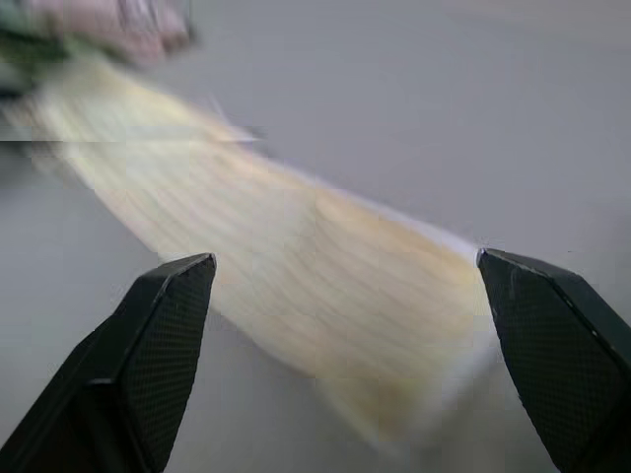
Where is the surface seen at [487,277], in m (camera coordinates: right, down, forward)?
(0.045, 0.011, 0.099)

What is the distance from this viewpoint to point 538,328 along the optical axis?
75 millimetres

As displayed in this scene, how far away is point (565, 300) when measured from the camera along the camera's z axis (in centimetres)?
6.8

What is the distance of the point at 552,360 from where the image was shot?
0.231 feet

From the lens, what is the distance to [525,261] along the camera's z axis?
8.5 centimetres

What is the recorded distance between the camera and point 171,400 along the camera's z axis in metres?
0.072

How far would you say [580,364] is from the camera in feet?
0.208

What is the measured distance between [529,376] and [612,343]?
2.2 cm

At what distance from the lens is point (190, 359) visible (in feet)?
0.274

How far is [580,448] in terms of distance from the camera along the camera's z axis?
6.3 centimetres

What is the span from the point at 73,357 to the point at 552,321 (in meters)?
0.082

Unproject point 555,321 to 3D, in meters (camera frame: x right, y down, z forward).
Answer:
(0.044, 0.016, 0.070)

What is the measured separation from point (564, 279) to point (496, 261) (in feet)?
0.072

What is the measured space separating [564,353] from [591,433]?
0.012 m

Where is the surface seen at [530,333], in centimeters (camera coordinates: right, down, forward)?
(4.4, 2.0, 7.7)

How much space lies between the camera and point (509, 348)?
8.6 cm
